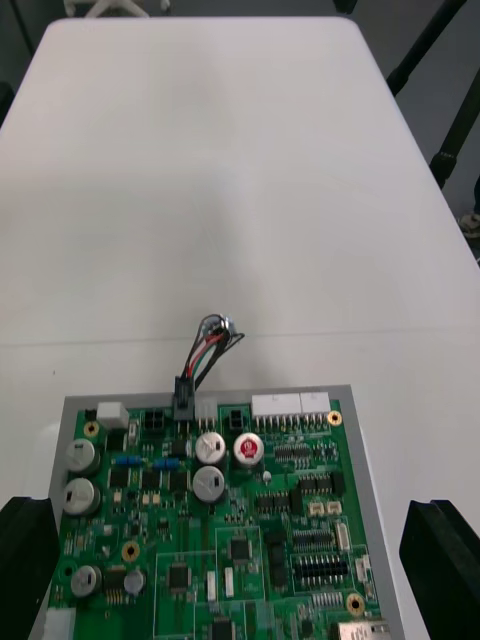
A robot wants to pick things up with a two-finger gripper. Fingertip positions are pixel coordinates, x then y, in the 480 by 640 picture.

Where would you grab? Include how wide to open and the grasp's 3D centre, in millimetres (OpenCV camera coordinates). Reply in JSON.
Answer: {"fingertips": [[191, 424], [226, 521]], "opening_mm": 61, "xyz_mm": [-16, 90, 237]}

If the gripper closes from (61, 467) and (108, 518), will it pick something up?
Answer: No

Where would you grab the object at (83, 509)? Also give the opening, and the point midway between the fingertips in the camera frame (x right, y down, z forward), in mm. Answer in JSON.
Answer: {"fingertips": [[43, 502], [126, 496]], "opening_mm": 48, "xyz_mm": [-87, 104, 228]}

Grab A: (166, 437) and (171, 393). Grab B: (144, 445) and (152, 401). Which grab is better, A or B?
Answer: B

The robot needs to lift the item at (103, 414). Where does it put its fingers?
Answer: [[131, 451], [138, 396]]

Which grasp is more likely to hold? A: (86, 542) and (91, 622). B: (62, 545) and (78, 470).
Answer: A

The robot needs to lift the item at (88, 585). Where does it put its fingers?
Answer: [[85, 622], [88, 543]]

